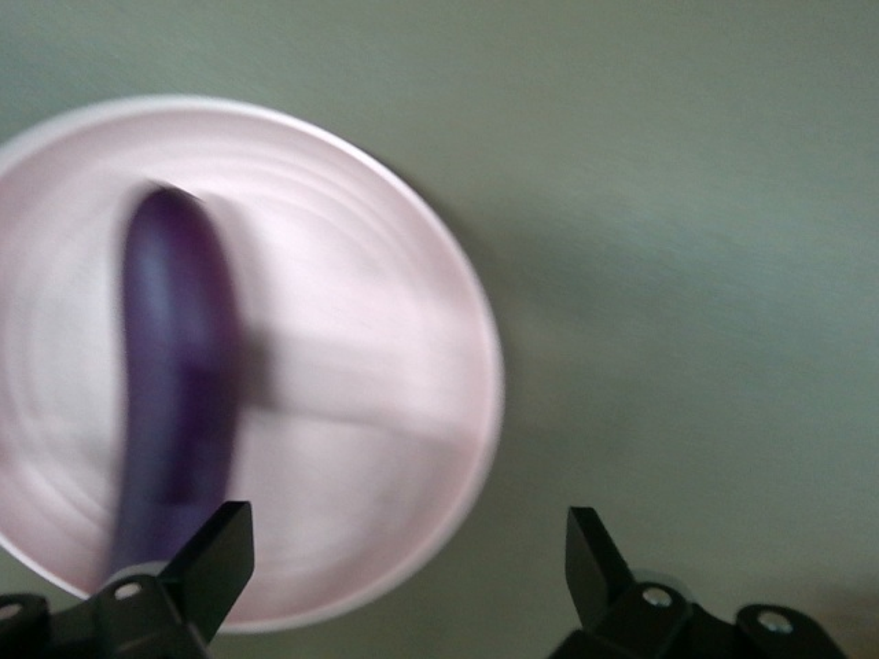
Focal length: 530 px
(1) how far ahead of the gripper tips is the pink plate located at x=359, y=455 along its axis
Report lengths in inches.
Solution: 2.1 in.
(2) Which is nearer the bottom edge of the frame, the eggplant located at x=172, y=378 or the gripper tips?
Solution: The gripper tips are nearer the bottom of the frame than the eggplant located at x=172, y=378.
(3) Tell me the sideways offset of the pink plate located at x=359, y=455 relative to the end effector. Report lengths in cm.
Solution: About 2.4 cm left, I think.
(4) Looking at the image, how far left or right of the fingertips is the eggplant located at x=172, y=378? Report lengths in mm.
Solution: 72 mm left to line up with the eggplant located at x=172, y=378.
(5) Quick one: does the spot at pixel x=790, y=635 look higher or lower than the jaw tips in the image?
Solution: The spot at pixel x=790, y=635 is lower in the image.
